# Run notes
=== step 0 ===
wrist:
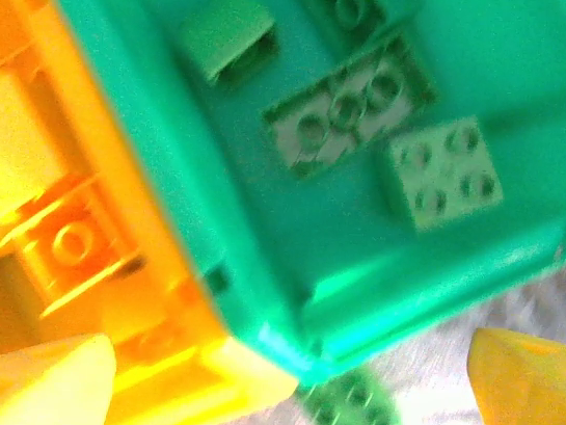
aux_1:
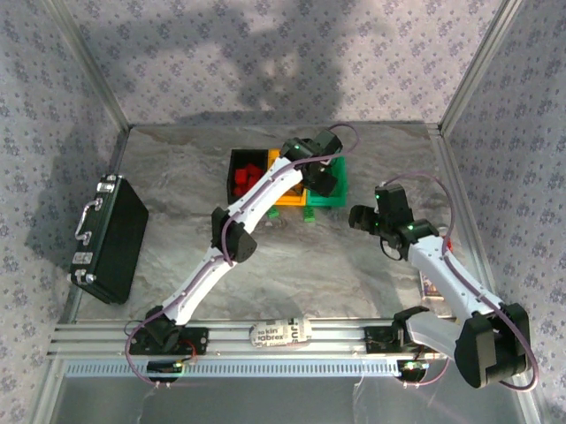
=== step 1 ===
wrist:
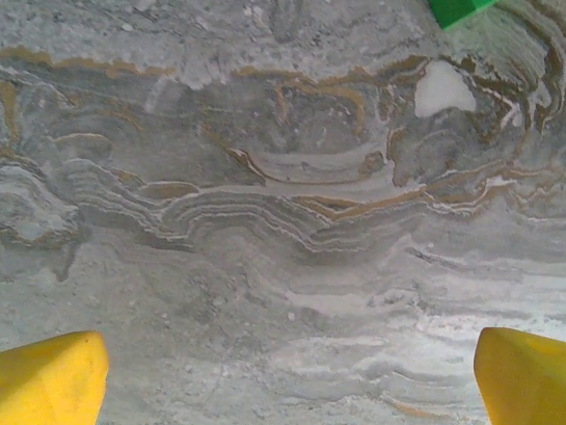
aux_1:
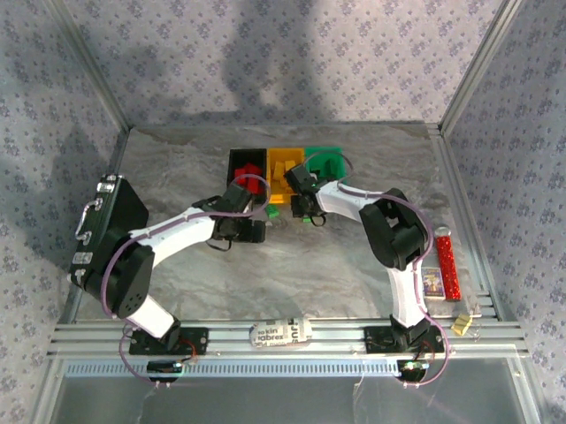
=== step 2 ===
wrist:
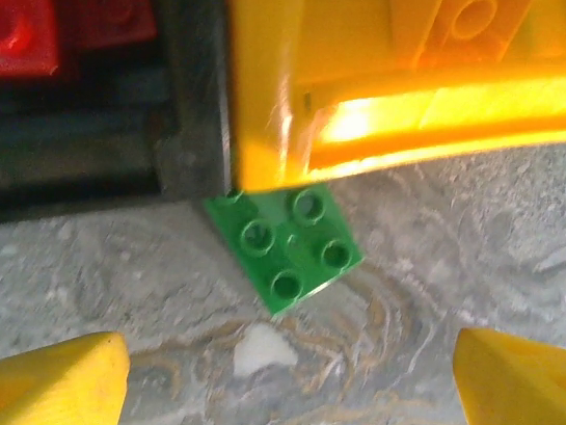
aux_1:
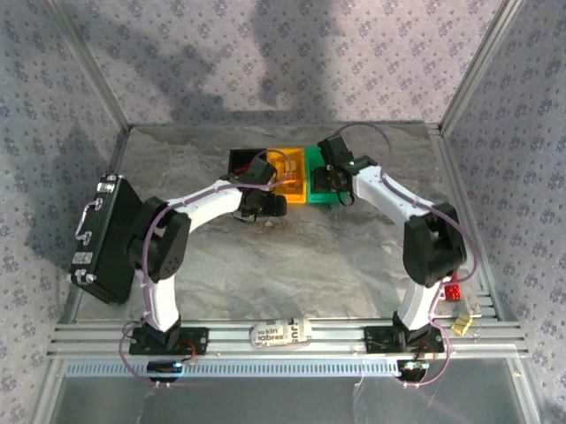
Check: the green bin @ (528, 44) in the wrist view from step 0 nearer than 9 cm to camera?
no
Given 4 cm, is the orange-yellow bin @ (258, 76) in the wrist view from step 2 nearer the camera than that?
no
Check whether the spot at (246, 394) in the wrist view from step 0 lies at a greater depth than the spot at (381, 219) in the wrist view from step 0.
no
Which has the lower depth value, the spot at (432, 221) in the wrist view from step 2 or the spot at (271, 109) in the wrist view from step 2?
the spot at (271, 109) in the wrist view from step 2
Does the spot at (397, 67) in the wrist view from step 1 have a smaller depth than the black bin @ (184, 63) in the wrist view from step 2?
no
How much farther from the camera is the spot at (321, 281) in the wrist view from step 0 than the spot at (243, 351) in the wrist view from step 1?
3.9 cm
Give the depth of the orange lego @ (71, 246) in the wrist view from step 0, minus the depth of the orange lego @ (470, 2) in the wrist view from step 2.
3.8 cm
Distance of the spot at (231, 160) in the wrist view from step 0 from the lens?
17.7 cm
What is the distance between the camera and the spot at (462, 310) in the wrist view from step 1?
14.5 cm
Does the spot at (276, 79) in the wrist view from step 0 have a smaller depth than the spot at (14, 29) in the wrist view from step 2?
no
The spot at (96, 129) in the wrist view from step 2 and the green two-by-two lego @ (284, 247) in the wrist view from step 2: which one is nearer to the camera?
the spot at (96, 129) in the wrist view from step 2
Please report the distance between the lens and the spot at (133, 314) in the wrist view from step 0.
15.9 cm
